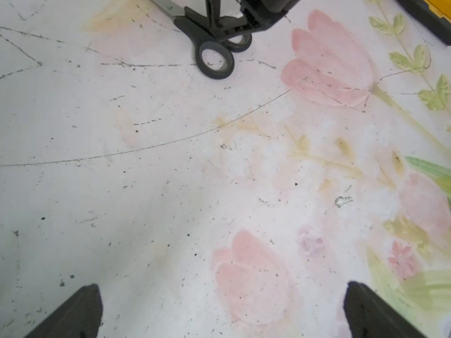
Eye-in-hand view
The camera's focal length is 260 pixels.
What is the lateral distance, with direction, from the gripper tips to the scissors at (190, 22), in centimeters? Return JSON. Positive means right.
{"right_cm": -2.9}

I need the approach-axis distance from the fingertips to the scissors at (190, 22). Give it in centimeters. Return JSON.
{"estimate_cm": 18.7}

